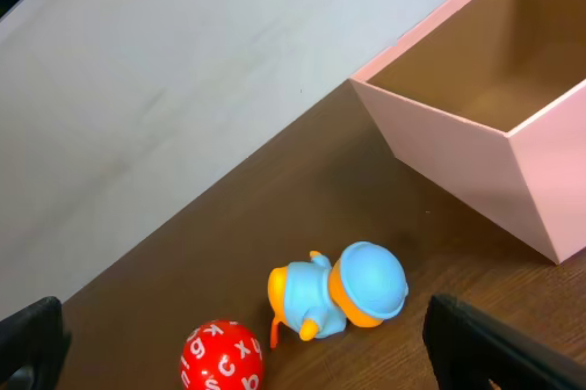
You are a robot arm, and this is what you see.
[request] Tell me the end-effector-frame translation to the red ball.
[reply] Left by 1.9 cm, then down by 15.8 cm, then forward by 10.7 cm
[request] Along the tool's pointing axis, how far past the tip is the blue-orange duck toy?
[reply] 14.2 cm
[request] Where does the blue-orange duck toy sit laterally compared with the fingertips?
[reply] Right by 5.4 cm
